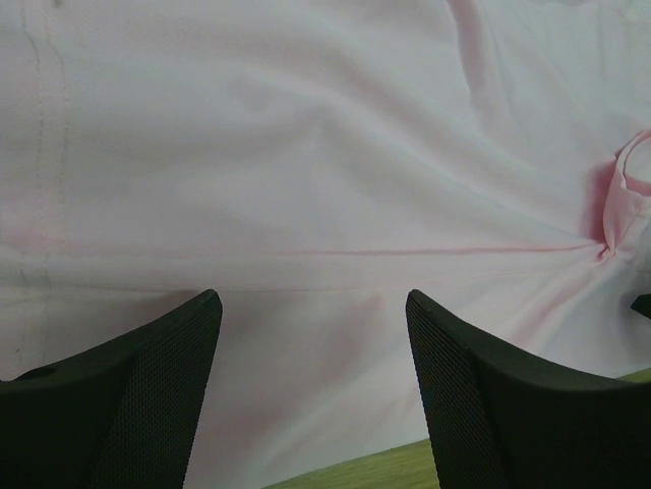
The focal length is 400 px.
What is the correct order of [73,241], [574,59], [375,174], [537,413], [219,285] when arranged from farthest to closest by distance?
1. [574,59]
2. [375,174]
3. [219,285]
4. [73,241]
5. [537,413]

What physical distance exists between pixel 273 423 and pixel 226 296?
2.44 inches

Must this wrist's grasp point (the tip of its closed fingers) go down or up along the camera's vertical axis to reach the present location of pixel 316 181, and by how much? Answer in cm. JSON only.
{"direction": "up", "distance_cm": 5.2}

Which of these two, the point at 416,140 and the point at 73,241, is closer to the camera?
the point at 73,241

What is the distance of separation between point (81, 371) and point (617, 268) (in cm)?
38.9

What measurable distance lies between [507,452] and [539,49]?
31.7 cm

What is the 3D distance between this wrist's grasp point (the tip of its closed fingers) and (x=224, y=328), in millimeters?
47

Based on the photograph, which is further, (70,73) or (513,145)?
(513,145)

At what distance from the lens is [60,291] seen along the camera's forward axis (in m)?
0.14

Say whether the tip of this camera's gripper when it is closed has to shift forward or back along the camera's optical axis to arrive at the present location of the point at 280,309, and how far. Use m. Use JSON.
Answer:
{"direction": "forward", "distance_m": 0.035}

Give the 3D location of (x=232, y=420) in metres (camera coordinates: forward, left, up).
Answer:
(0.171, 0.041, -0.074)

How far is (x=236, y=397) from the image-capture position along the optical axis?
17.3 cm

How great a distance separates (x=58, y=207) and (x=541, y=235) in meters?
0.29

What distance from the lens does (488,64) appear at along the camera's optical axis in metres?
0.26

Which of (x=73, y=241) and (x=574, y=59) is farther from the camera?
(x=574, y=59)

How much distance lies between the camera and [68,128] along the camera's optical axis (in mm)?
146

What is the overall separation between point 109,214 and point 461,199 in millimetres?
191

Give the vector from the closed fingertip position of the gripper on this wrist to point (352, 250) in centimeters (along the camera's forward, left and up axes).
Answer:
(5.6, -1.9, 1.8)

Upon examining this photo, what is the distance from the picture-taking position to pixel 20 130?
139 mm

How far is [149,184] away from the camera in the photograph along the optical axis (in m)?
0.16

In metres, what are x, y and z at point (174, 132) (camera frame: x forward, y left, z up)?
(0.164, 0.064, 0.048)

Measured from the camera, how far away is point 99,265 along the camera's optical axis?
149mm

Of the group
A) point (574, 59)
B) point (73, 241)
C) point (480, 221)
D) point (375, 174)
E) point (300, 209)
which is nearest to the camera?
point (73, 241)

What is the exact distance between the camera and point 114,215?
15.2 centimetres

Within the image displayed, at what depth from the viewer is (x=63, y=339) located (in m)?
0.14

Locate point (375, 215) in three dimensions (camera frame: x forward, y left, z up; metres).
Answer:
(0.213, -0.025, 0.018)

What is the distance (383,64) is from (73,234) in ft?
0.57
